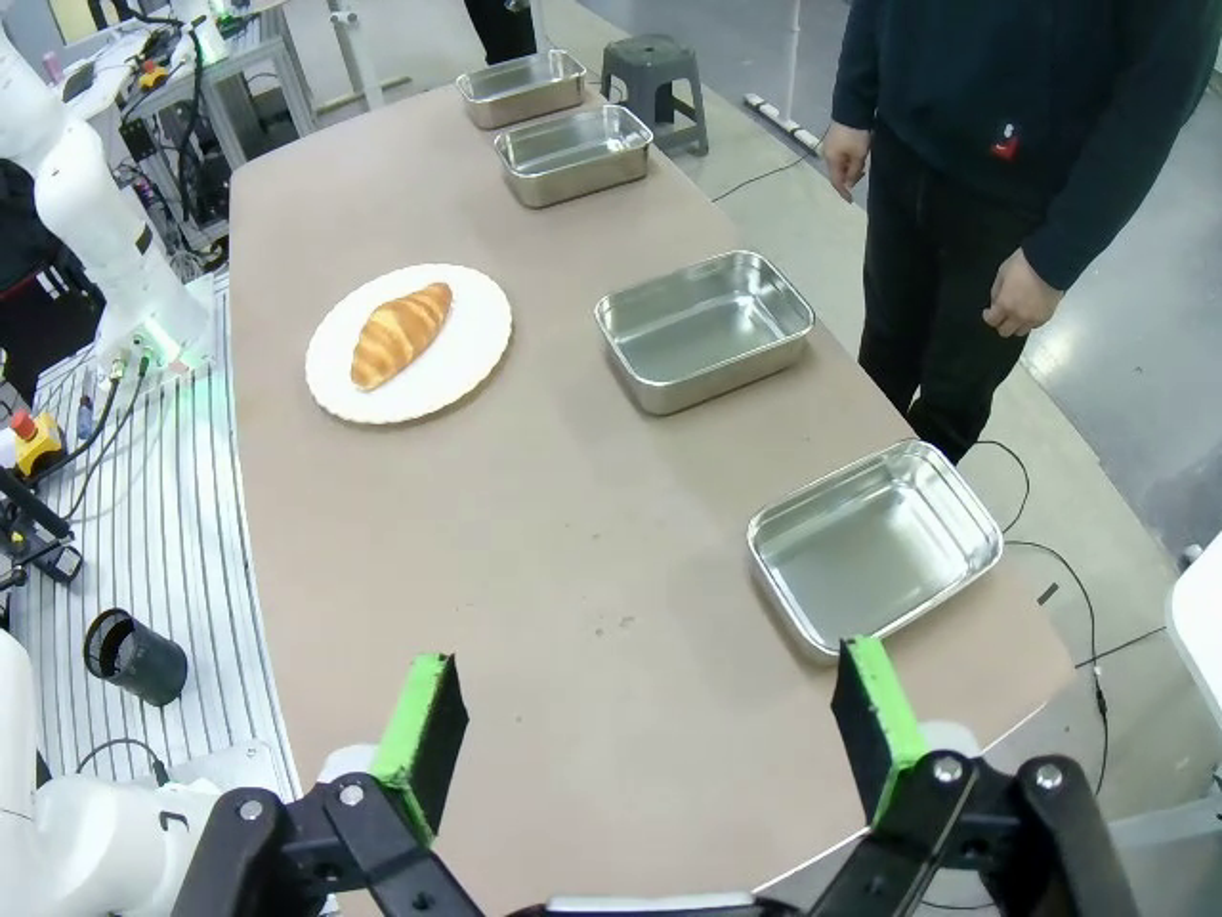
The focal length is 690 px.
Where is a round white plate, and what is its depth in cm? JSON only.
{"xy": [478, 329], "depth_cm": 68.1}
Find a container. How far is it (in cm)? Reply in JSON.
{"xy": [722, 323], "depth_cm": 66.9}
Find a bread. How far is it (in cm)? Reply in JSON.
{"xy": [401, 329], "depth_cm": 65.0}
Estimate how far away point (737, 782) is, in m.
0.442
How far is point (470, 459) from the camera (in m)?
0.606
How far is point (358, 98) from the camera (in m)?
2.760
